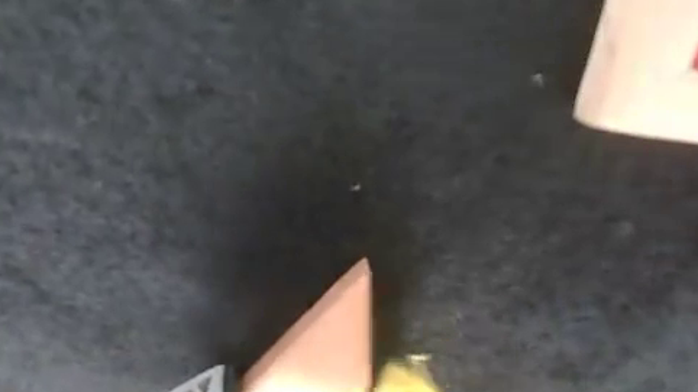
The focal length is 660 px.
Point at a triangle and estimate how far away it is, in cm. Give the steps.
Location: (320, 384)
Endpoints: (240, 388), (370, 386)
Apparent span = √((370 − 240)² + (388 − 386)²) = 130 px
Real span ≈ 2.3 cm
Depth = focal length × real span ÷ apparent span = 660 × 2.3 ÷ 130 = 11.7 cm
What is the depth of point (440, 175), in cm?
9.9
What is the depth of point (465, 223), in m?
0.102
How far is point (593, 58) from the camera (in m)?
0.092
